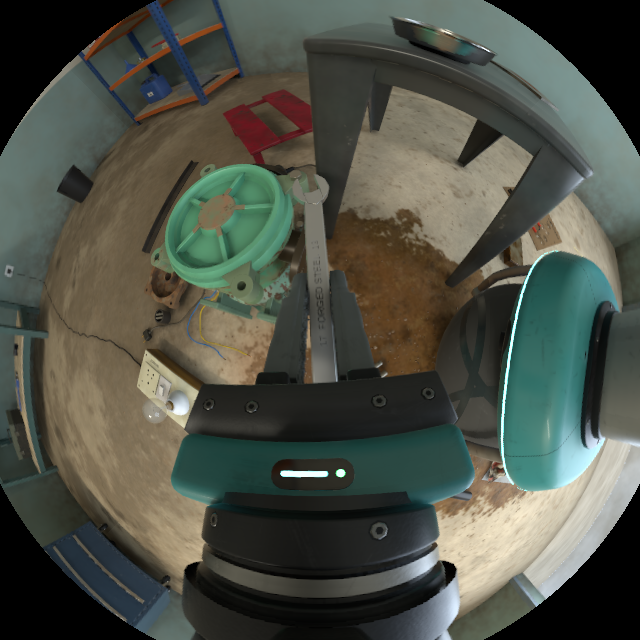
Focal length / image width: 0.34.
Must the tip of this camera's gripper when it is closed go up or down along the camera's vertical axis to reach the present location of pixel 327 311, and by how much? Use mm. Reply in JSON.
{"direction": "down", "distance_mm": 24}

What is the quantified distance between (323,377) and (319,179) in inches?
5.92

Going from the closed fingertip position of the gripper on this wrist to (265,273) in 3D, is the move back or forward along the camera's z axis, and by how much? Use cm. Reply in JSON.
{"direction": "forward", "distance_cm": 8.6}

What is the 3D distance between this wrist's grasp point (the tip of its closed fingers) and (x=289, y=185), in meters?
0.134

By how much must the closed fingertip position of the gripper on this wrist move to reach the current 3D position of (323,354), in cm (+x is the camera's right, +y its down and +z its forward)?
(0.3, 5.2, -3.0)

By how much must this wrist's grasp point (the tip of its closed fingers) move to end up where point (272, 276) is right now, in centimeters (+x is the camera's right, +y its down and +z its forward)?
(-6.1, -2.6, 10.5)

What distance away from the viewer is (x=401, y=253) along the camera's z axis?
1.730 ft

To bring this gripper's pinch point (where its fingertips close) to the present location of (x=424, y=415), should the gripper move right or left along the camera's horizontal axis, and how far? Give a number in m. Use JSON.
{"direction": "right", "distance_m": 0.029}

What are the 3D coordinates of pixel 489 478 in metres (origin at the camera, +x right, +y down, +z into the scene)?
(0.560, 0.524, 0.419)

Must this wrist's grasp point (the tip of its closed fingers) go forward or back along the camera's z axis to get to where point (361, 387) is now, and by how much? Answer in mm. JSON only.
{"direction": "back", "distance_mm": 105}

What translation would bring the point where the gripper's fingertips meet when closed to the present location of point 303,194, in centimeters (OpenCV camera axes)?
(-1.2, -6.7, -1.7)

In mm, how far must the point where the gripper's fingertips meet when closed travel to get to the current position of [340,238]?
423

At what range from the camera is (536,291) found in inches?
5.92

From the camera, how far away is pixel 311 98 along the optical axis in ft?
0.658

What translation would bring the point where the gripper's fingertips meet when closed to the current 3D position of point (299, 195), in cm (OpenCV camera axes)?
(-1.5, -6.7, -1.7)

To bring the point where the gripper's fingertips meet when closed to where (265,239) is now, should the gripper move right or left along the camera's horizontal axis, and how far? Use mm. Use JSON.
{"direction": "left", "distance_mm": 53}

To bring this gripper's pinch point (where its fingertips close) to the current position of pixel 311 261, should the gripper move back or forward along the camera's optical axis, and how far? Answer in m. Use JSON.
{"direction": "back", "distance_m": 0.023}

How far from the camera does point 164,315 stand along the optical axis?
1.696ft
